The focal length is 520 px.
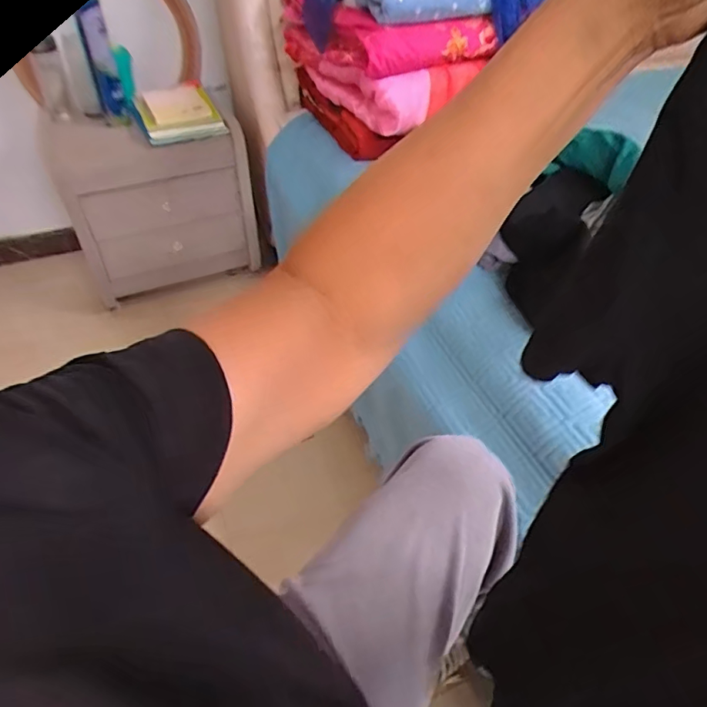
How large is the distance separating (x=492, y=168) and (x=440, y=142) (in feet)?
0.098

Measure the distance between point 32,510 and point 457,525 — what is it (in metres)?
0.405

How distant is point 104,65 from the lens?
1068 millimetres

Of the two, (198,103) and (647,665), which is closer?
(647,665)

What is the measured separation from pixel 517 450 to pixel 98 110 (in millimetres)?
1168

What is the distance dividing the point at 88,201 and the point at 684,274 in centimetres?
127.2

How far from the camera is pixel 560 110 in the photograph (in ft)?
0.830

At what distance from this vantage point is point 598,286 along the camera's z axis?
0.980ft

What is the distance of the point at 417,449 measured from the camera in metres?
0.572

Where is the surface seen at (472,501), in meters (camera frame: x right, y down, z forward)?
(0.118, 0.148, 0.515)

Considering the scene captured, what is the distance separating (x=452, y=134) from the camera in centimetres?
26.2

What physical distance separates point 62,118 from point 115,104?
0.658 feet

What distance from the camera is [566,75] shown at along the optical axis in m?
0.243

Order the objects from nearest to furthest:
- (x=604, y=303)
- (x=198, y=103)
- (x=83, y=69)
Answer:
(x=604, y=303) → (x=83, y=69) → (x=198, y=103)

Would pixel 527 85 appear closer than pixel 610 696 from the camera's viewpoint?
Yes

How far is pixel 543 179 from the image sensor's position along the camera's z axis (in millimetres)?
843

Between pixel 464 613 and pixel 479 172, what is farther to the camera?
pixel 464 613

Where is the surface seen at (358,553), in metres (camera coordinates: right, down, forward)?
(0.005, 0.188, 0.488)

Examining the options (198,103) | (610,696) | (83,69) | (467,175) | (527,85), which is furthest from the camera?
(198,103)

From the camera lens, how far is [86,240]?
1.407m

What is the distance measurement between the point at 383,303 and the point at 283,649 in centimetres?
20.1

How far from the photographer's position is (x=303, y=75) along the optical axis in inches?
46.87

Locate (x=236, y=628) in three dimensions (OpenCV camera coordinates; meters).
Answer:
(-0.055, 0.129, 0.243)
